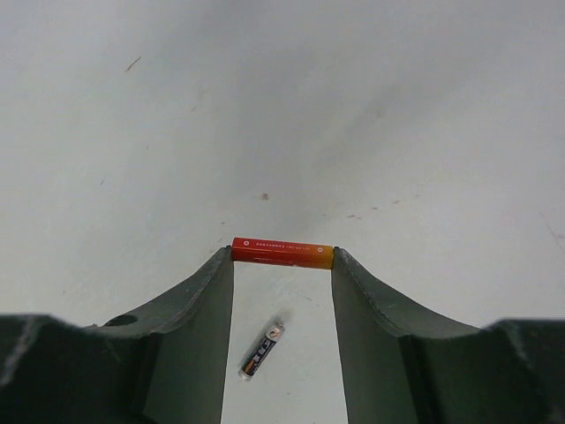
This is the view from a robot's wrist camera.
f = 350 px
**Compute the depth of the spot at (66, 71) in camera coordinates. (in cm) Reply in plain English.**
18.6 cm from the camera.

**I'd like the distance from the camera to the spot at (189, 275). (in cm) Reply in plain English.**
About 21.5 cm from the camera.

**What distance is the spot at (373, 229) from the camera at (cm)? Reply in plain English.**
22.5 cm.

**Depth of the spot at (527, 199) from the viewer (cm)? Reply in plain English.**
Depth: 23.5 cm.

